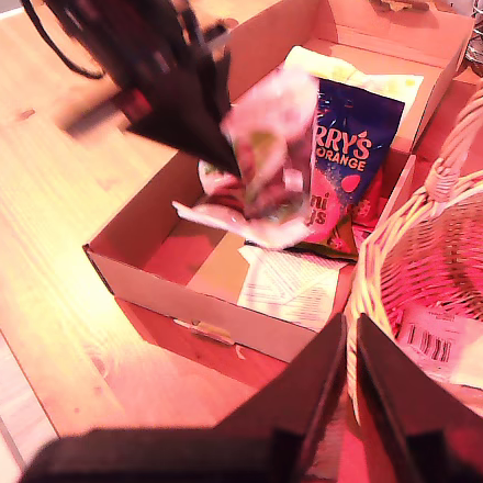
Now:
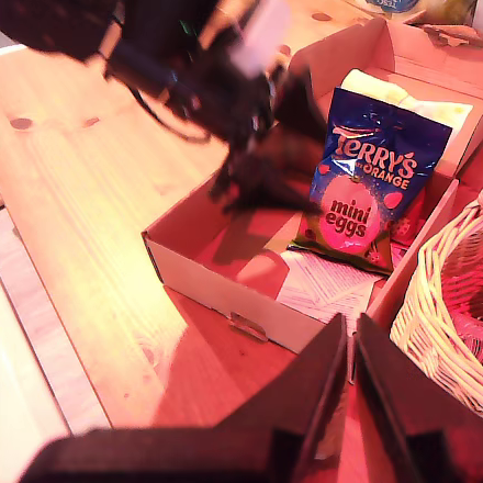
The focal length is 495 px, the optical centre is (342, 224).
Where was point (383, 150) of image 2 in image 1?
[335, 132]
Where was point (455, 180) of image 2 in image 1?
[411, 156]
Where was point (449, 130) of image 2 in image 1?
[401, 104]
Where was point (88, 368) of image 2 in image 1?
[34, 383]
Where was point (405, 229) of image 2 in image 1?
[366, 211]
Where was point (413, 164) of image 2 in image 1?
[367, 143]
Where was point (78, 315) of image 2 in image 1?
[21, 327]
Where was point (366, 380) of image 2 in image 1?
on the gripper
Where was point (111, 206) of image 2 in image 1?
[51, 206]
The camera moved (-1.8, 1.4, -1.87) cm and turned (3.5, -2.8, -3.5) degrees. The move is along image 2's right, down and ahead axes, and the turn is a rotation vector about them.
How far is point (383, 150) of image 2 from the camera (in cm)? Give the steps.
Match in image 1: (335, 132)
Lens distortion: small
Corrected for the turn = (335, 132) rotated by (-3.5, 2.8, 3.5) degrees = (364, 163)
Parallax in x = 364 - 383 = -19 px
Pixels from centre = 364 - 342 = 22 px
Depth = (focal length × move right - pixels from centre × move ahead) / parallax = (495 × (-1.8) - 22 × (-1.87)) / (-19) = (-891 - (-41.14)) / (-19) = -849.86 / (-19) = 44.7 cm
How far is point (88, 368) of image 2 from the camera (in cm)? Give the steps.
Match in image 1: (34, 383)
Lens distortion: small
Corrected for the turn = (34, 383) rotated by (-3.5, 2.8, 3.5) degrees = (51, 393)
Parallax in x = 51 - 88 = -37 px
Pixels from centre = 51 - 342 = -291 px
Depth = (focal length × move right - pixels from centre × move ahead) / parallax = (495 × (-1.8) - (-291) × (-1.87)) / (-37) = (-891 - 544.17) / (-37) = -1435.17 / (-37) = 38.8 cm
